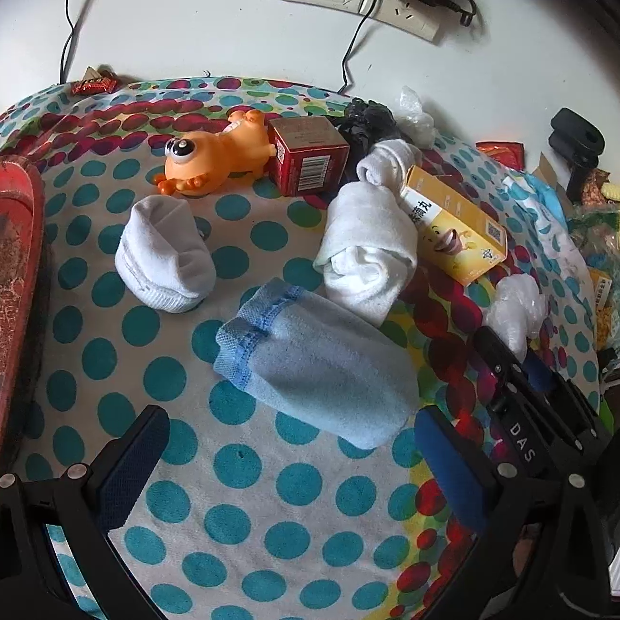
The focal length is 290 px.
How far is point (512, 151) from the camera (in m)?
0.27
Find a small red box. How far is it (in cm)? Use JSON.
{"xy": [310, 160], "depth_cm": 16.9}
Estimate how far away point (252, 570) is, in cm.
11.8
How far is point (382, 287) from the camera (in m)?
0.14
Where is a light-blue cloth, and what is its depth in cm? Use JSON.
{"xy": [292, 347], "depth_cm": 12.8}
